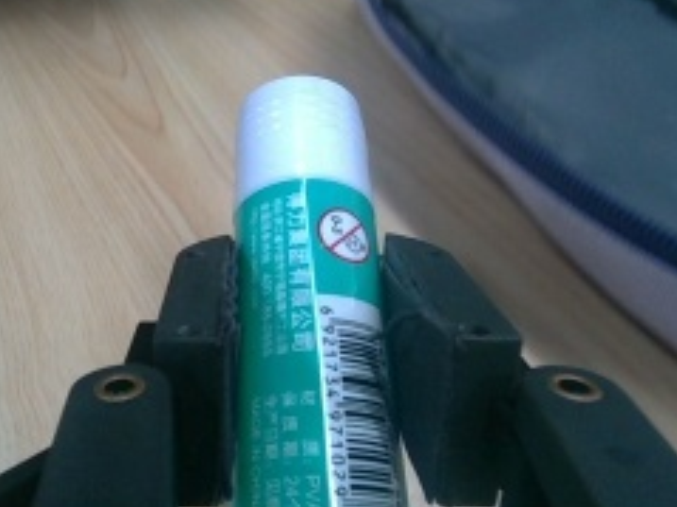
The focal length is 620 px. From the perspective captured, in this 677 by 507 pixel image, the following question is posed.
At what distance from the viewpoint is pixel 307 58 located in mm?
235

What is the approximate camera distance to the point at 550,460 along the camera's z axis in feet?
0.21

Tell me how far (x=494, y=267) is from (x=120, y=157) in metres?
0.12

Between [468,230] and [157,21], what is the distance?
0.17 m

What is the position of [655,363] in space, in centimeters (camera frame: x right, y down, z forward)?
(7.3, 2.6, 15.4)

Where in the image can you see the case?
(650, 126)

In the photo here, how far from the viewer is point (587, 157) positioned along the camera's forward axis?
0.615 ft

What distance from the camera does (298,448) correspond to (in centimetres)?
7.8

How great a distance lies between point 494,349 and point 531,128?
0.13 metres

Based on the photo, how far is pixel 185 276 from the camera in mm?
87

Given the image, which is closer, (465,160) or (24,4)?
(465,160)

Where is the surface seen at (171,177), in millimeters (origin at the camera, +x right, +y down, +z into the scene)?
(-55, -25, 196)

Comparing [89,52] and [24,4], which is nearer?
[89,52]

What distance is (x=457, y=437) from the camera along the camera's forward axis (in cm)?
7.8

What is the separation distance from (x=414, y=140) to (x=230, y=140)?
61mm

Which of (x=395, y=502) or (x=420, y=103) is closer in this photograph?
(x=395, y=502)

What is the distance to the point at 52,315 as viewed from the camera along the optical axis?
16.3 cm

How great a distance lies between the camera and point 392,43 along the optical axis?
178 millimetres
